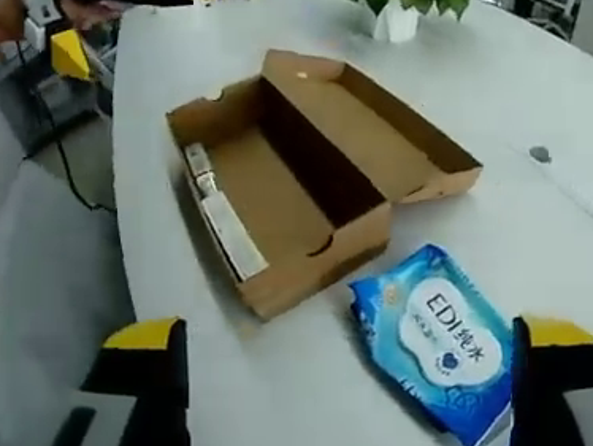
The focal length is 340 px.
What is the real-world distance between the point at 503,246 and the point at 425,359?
0.585 feet

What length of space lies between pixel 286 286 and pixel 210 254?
0.13 metres

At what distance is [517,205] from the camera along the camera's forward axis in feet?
1.19

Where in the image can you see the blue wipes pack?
(441, 357)

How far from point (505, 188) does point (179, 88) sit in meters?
0.63

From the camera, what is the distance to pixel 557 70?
543 millimetres

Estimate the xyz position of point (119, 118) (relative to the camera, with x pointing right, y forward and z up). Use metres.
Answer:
(-0.378, 0.605, 0.201)

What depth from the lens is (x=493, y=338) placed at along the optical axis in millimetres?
249

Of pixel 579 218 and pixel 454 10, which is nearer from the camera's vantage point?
pixel 579 218

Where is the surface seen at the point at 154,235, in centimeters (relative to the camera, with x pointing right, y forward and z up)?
(-18.8, 41.5, -2.1)

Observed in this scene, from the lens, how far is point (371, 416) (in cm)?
26.2

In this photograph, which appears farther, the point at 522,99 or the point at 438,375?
the point at 522,99

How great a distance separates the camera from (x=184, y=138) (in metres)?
0.46

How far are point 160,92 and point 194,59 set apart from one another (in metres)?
0.14

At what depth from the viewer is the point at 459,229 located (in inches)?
14.16

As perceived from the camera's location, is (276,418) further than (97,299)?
No

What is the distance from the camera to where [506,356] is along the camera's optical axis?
23.9cm

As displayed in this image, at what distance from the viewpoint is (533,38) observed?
0.65m
